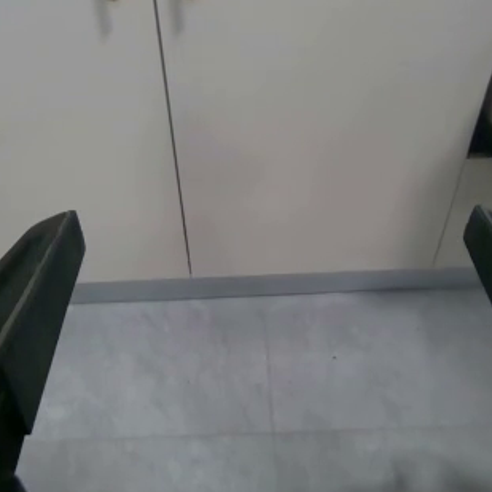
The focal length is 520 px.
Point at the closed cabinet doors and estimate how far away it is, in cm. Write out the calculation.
Position in the image: (320, 115)
Edges: (174, 116), (476, 116)
Size in the image = 476 - 174 = 302 px
Real size ≈ 40.9 cm
Depth = focal length × real size / size in the image = 520 × 40.9 / 302 = 70.4 cm
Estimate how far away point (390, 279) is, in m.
1.00
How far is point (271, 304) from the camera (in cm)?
99.9
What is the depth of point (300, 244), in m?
0.85
